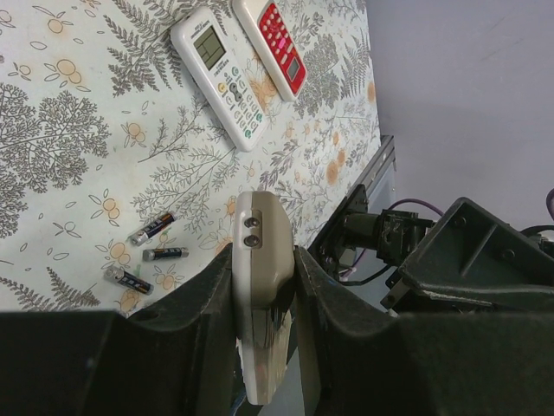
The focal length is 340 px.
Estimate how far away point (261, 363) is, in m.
0.142
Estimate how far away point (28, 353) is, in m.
0.031
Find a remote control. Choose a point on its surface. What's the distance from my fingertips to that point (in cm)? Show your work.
Where the fingertips would meet: at (267, 252), depth ≈ 14.9 cm
Remote control: at (196, 36), depth ≈ 27.5 cm
Ahead = object depth - fingertip depth = 27.5 - 14.9 = 12.6 cm
Right of the fingertips ≈ -5.8 cm
Down from the fingertips ≈ -16.0 cm
Straight-line distance = sqrt(ahead^2 + right^2 + down^2) = sqrt(12.6^2 + (-5.8)^2 + (-16.0)^2) = 21.2 cm
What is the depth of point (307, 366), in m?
0.085
